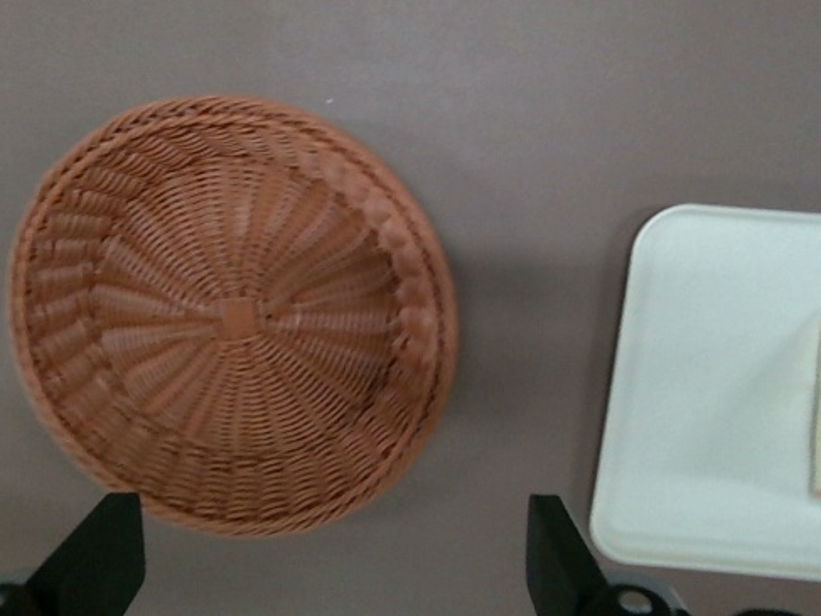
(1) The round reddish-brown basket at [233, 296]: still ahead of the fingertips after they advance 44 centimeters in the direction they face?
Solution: no
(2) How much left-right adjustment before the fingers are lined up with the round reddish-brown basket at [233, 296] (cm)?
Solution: left: 9.4 centimeters
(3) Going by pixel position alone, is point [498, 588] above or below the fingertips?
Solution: below
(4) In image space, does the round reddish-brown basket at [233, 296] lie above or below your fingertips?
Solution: above
